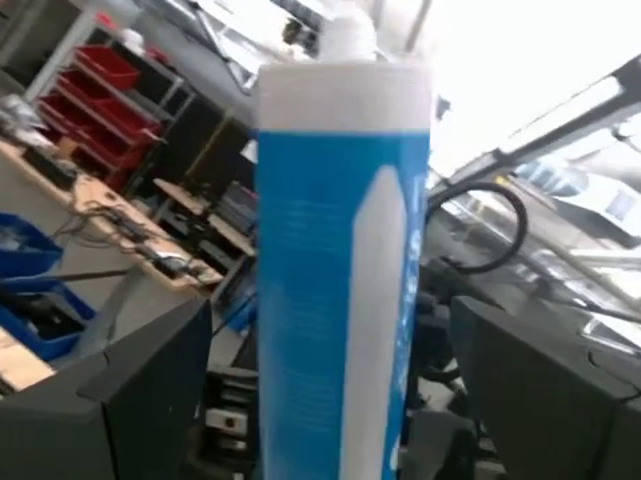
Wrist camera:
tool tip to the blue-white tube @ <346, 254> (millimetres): 19
